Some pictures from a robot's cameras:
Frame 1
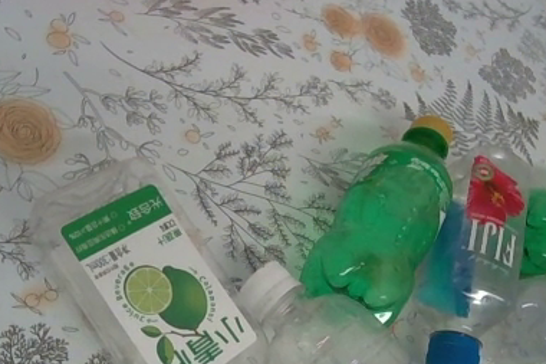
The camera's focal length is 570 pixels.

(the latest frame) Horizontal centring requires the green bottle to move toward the left.
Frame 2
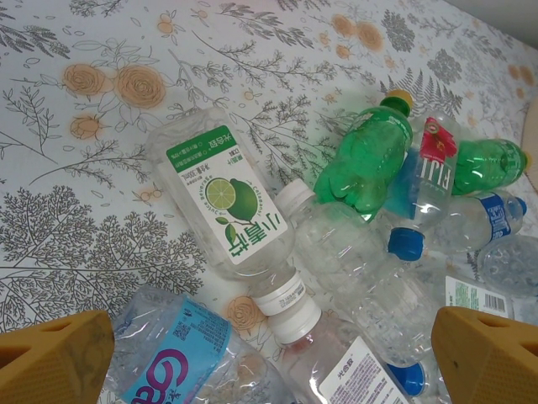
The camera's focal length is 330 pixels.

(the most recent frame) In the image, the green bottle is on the right.
